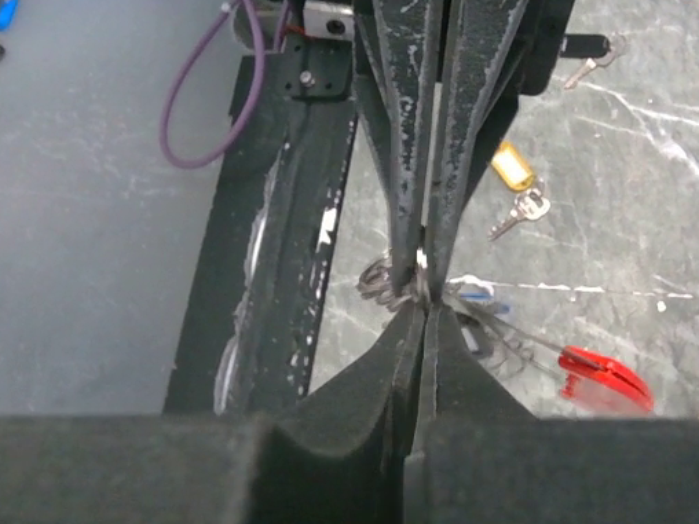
<question>Please verify whether the lens is less than 20 centimeters from the surface at (529, 127). True or false?</question>
<answer>False</answer>
<question>Estimate the camera's range to the surface at (310, 245). Roughly is fine.</question>
<answer>About 51 centimeters</answer>
<question>Which object lies further away from the lens, the surface at (461, 114) or the surface at (570, 270)?</question>
<answer>The surface at (570, 270)</answer>
<question>Say which is nearer to the lens: the surface at (91, 73) or the surface at (635, 17).</question>
<answer>The surface at (635, 17)</answer>
<question>Is the camera more than 23 centimeters away from the surface at (366, 345)? True or false?</question>
<answer>True</answer>
